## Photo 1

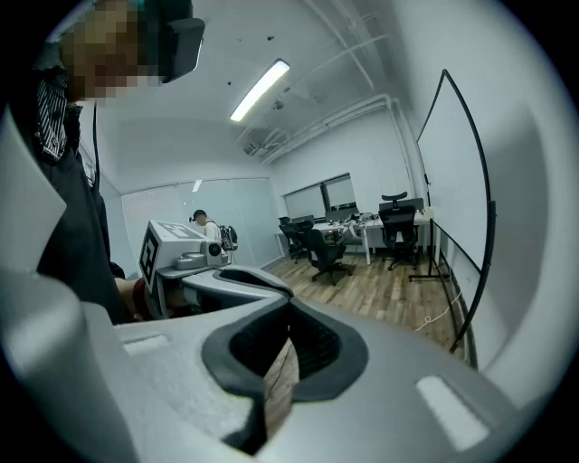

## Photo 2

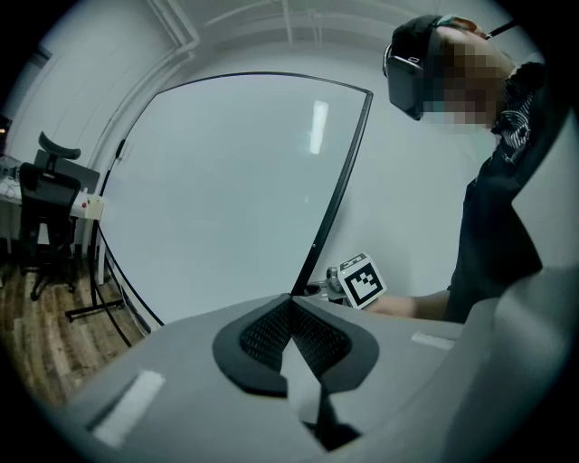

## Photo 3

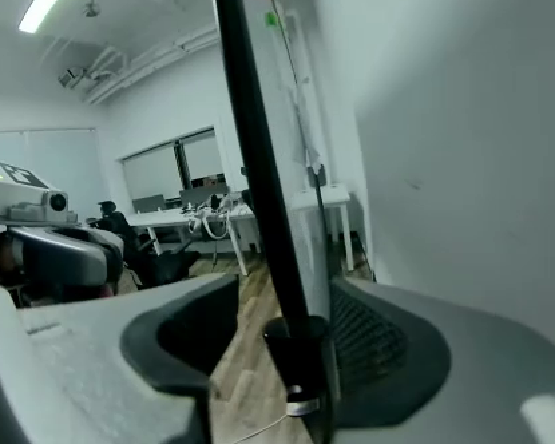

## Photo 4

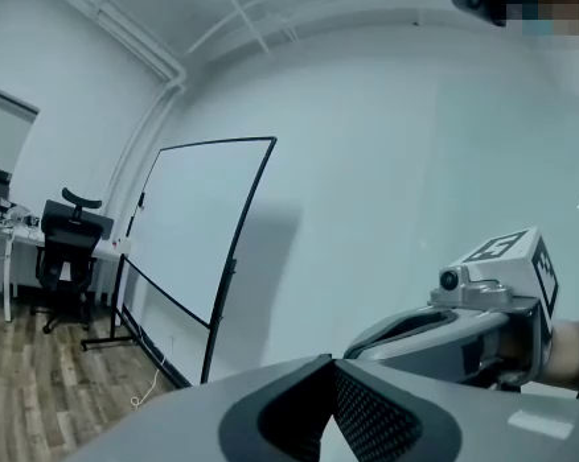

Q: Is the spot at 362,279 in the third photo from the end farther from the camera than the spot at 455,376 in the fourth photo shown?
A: Yes.
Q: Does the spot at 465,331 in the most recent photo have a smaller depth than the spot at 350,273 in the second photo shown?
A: Yes.
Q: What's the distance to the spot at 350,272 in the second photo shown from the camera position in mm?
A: 194 millimetres.
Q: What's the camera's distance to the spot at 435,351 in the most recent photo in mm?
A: 71 millimetres.
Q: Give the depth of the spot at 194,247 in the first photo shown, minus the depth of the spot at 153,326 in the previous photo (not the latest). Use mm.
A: 94 millimetres.
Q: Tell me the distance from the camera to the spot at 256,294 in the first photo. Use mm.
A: 102 millimetres.
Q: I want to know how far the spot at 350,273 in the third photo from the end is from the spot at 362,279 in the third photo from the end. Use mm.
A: 24 millimetres.
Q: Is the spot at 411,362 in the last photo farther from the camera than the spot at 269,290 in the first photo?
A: No.
